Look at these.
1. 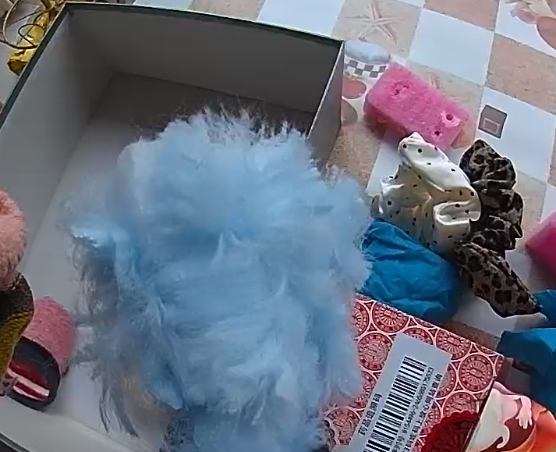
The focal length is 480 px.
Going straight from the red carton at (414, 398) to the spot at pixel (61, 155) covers 325mm.
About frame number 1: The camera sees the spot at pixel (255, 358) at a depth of 82mm.
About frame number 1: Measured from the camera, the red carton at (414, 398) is 157mm away.
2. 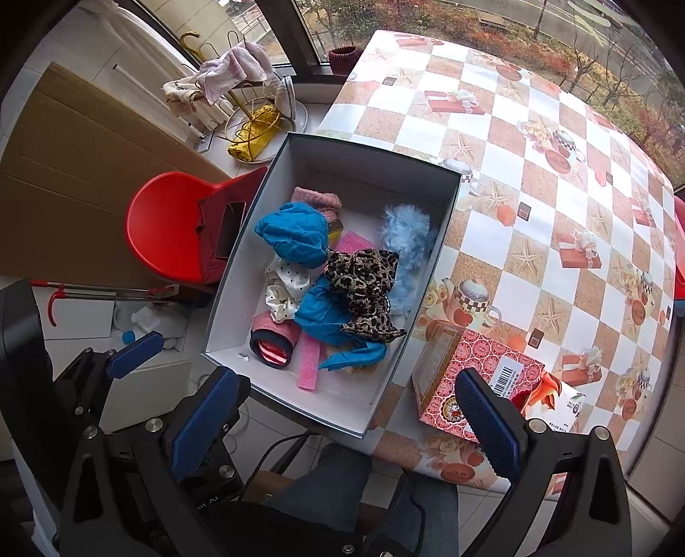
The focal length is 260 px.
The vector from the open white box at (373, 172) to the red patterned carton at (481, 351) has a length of 242mm.
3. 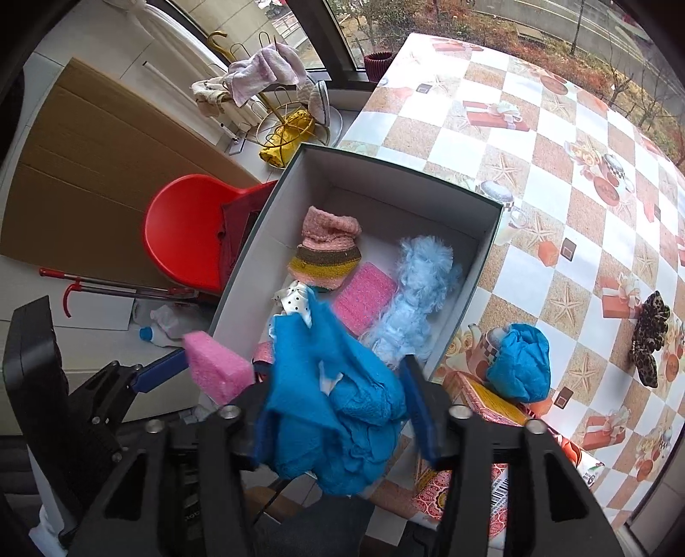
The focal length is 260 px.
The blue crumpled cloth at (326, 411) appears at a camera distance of 81mm.
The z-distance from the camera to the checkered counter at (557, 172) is 239mm.
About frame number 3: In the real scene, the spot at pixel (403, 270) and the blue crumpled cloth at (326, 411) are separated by 190mm, point to point.
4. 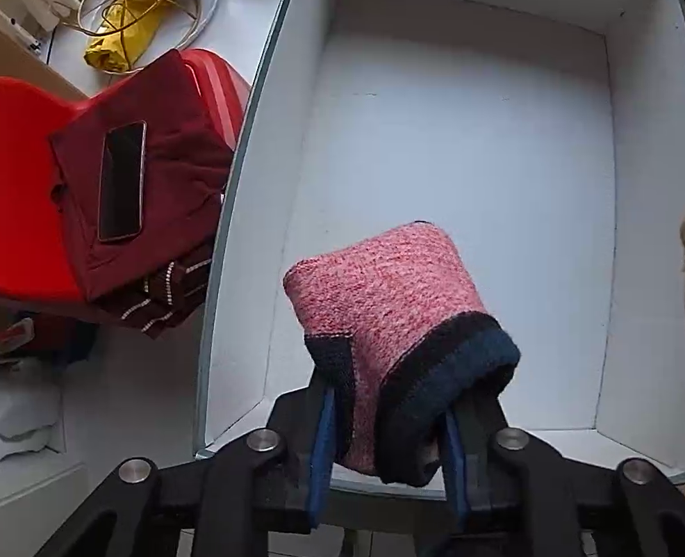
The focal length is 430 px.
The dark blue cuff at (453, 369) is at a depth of 87mm.
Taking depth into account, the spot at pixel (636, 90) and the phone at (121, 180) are 569mm apart.
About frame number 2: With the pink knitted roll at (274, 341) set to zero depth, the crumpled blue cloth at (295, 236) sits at -54mm.
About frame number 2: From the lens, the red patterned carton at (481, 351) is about 168mm away.
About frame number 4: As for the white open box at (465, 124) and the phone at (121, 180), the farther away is the phone.
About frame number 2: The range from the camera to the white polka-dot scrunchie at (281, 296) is 326mm.
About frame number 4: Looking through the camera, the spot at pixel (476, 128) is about 234mm away.
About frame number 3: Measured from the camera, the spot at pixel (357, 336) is 278mm away.
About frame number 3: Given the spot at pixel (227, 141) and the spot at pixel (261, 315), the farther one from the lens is the spot at pixel (227, 141).
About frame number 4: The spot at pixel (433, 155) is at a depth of 235mm.
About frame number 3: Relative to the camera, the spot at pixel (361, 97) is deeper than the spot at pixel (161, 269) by 349mm.
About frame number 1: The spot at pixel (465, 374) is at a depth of 158mm.
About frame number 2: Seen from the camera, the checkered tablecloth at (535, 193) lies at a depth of 295mm.
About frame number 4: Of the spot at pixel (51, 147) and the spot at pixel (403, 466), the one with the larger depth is the spot at pixel (51, 147).
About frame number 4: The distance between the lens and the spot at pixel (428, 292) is 99mm.
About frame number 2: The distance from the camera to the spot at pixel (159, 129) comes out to 536mm.
